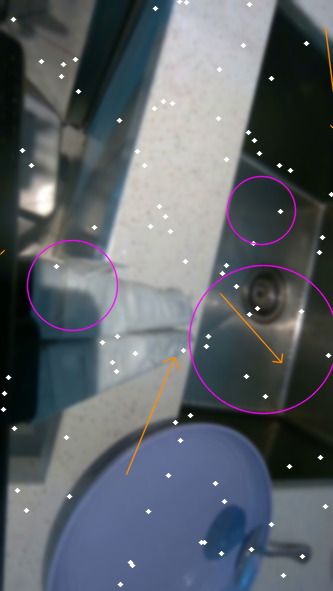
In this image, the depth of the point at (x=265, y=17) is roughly 29.0 cm.
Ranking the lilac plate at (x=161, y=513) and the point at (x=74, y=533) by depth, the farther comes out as the lilac plate at (x=161, y=513).
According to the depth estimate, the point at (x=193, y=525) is 26.3 cm from the camera.
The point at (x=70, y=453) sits 21.8 cm from the camera.
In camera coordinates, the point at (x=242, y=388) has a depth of 57.6 cm.
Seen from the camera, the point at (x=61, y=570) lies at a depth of 20.6 cm.
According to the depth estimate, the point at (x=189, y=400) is 52.1 cm from the camera.
